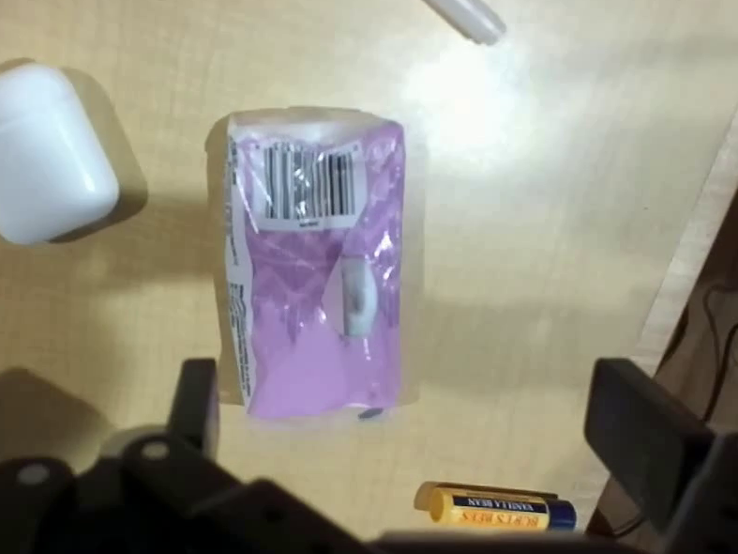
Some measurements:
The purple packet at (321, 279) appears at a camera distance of 25.0 centimetres.
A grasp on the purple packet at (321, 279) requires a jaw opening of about 6.5 centimetres.
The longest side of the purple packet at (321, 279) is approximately 11.4 centimetres.
